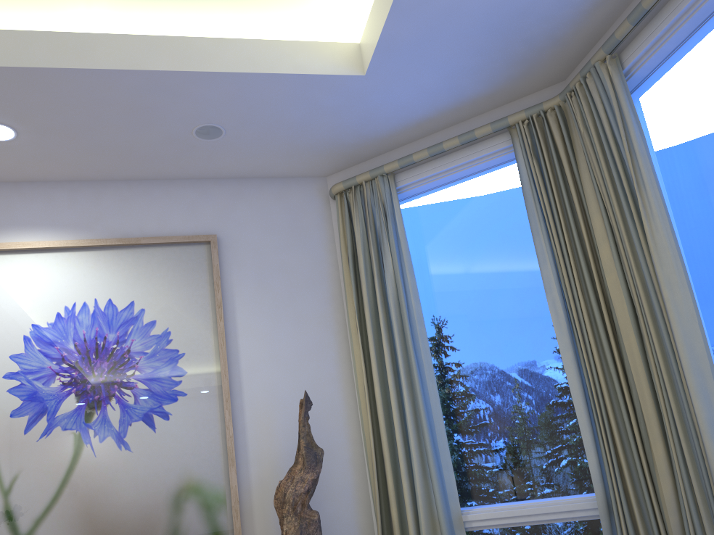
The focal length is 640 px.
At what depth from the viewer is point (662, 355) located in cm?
220

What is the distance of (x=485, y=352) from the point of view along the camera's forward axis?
9.08 ft

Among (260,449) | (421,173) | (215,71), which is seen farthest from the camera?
(421,173)

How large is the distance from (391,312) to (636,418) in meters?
1.08

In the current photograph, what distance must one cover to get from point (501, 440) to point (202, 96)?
1841 mm

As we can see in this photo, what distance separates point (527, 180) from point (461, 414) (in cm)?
104

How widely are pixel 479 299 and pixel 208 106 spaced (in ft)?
4.58

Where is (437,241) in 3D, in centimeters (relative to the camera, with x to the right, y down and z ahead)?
(38, -12, 300)

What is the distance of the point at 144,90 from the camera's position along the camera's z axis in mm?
2458

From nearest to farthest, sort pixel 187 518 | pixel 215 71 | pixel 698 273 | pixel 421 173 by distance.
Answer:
pixel 698 273, pixel 215 71, pixel 187 518, pixel 421 173

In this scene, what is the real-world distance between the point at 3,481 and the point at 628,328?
248 centimetres

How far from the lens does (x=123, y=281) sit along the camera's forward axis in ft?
9.48

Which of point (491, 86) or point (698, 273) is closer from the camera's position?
point (698, 273)

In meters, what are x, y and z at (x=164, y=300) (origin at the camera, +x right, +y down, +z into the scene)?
(-0.87, 0.15, 2.90)

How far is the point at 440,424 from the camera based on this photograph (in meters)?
2.71

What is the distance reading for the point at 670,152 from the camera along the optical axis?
2304 millimetres

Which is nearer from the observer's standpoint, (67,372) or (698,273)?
(698,273)

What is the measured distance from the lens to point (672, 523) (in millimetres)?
2120

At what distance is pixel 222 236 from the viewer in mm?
3078

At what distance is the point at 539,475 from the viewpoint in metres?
2.54

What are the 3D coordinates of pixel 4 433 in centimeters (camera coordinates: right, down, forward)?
(-143, 67, 257)

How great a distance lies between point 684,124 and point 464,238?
1.01 m
